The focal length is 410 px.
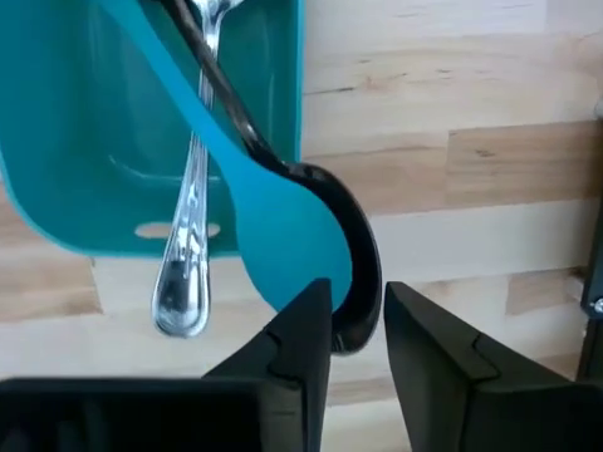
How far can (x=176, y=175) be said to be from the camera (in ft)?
0.671

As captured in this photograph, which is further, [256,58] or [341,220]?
[256,58]

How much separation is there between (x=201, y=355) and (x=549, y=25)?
0.844 feet

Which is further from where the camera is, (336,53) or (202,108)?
(336,53)

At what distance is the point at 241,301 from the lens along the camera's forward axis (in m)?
0.236

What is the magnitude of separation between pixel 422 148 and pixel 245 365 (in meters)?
0.174

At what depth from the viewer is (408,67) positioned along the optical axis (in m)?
0.195

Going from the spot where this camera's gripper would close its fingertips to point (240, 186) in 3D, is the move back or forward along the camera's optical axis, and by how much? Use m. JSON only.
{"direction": "forward", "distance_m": 0.037}

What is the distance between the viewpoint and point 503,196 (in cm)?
22.1

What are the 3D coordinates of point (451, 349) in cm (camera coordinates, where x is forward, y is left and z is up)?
(6.6, -2.5, -2.0)

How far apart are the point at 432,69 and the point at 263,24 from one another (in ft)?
0.272

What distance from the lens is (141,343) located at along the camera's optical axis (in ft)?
0.795

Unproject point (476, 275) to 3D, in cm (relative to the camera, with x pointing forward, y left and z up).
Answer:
(23.8, -10.5, -3.0)

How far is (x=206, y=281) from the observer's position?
15.6 centimetres

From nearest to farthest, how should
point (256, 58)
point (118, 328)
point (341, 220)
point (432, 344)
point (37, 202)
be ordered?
point (432, 344) → point (341, 220) → point (37, 202) → point (256, 58) → point (118, 328)

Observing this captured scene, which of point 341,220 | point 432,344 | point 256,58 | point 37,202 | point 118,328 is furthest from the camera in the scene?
point 118,328

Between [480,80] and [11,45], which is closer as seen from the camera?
[11,45]

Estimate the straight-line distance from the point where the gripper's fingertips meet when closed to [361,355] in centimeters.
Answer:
16.0

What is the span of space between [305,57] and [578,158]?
0.157 meters

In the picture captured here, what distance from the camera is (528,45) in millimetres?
193

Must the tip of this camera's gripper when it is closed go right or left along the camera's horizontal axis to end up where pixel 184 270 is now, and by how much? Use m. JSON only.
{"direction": "left", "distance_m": 0.060}

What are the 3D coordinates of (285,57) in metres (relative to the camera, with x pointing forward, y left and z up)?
(0.178, 0.007, 0.073)

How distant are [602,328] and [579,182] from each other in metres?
0.097

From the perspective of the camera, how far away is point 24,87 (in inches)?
5.91

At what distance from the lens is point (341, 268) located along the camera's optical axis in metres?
0.129

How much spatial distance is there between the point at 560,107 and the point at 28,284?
0.975 feet

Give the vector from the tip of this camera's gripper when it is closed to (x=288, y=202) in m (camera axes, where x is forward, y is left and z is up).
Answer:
(0.032, 0.021, 0.027)
